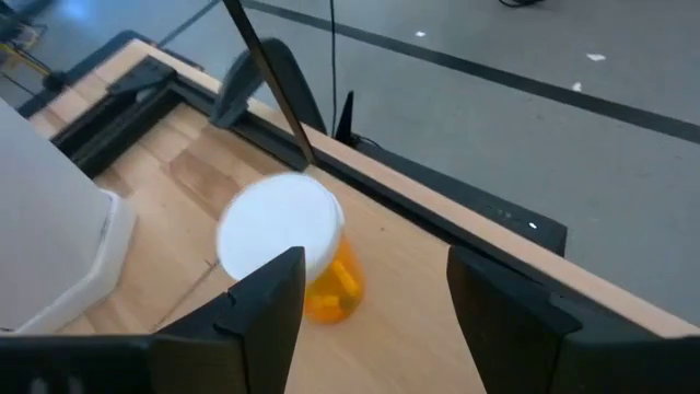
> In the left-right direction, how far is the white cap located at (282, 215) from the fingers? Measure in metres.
Left 0.034 metres.
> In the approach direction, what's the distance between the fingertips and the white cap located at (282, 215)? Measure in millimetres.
23 millimetres.
